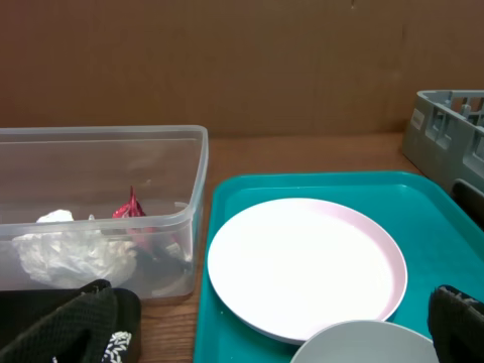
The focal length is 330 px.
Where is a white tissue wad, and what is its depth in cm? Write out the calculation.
Position in the image: (68, 258)
Edge pixels: (21, 262), (134, 256)
Size in the image = √((134 − 21)² + (262 − 256)²) = 113 px
Actual size ≈ 8.1 cm
Depth = focal length × actual size ÷ size in the image = 330 × 8.1 ÷ 113 = 23.7 cm
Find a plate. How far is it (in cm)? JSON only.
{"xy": [308, 270], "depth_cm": 31.7}
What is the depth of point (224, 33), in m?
0.514
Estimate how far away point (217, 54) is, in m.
0.530
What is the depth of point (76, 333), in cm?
7.7
